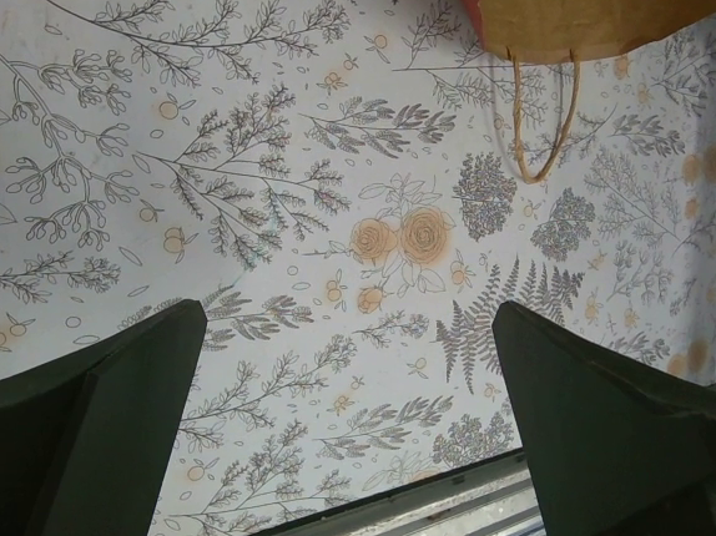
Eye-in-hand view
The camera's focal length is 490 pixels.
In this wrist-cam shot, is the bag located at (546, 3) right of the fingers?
yes
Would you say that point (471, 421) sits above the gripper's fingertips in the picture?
no
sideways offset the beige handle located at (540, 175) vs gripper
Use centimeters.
right 14.3
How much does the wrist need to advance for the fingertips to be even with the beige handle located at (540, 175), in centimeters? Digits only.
20.0
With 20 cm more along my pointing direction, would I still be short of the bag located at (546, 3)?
yes
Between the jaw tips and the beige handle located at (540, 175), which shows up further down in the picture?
the jaw tips
